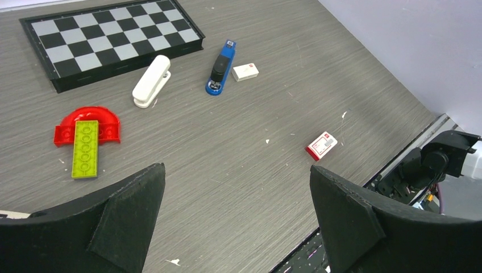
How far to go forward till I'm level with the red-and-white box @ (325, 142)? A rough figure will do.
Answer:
253 millimetres
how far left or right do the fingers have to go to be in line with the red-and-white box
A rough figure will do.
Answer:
186 millimetres right
